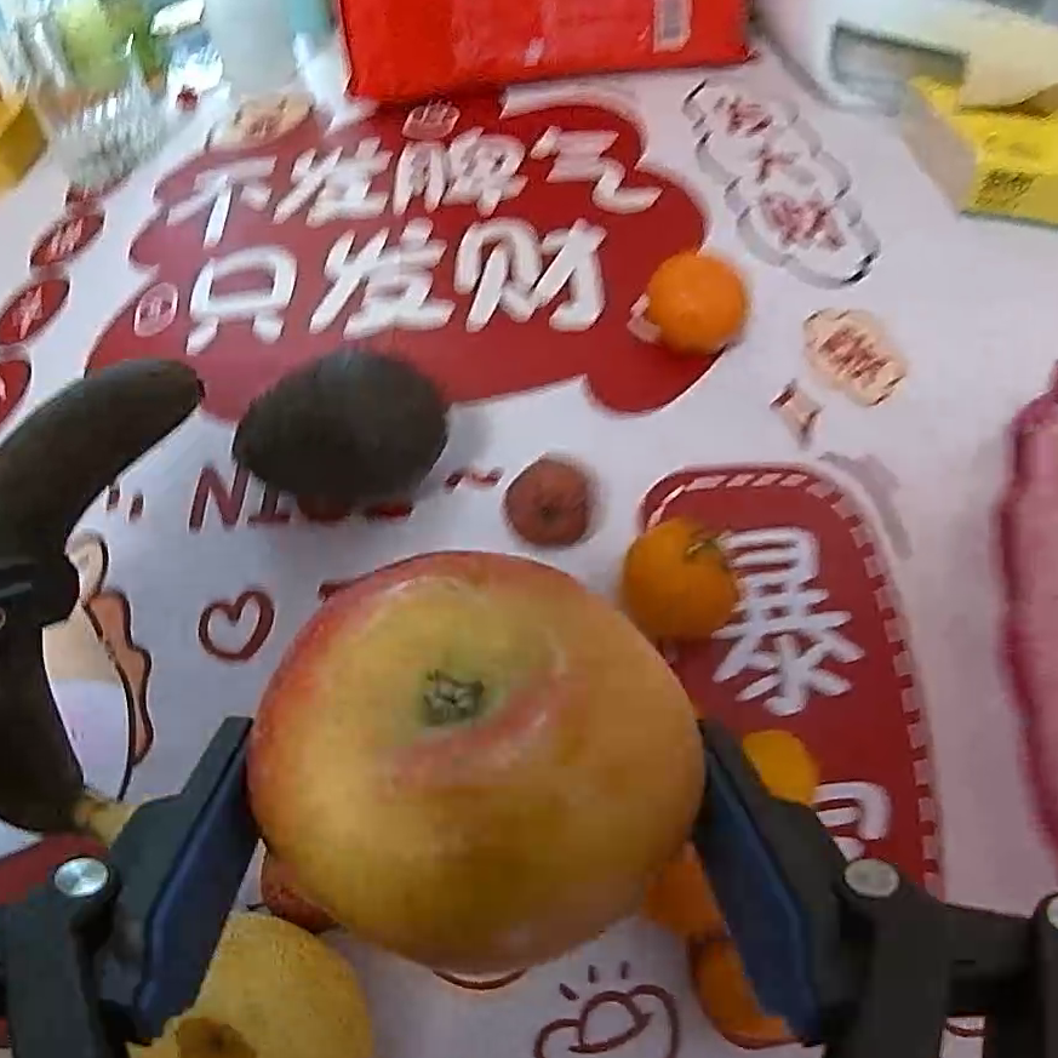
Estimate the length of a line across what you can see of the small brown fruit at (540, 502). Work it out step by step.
True size ≈ 3.3 cm
Opposite edges: (502, 502), (600, 502)
Size in the image = 600 - 502 = 98 px
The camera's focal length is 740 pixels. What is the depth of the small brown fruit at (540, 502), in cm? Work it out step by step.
Distance from the camera = focal length * true size / size in the image = 740 * 3.3 / 98 = 24.9 cm
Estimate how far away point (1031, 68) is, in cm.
28.8
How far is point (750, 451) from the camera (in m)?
0.280
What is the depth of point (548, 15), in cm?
38.5
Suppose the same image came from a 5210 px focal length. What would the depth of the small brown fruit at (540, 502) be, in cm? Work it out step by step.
Distance from the camera = focal length * true size / size in the image = 5210 * 3.3 / 98 = 175.4 cm
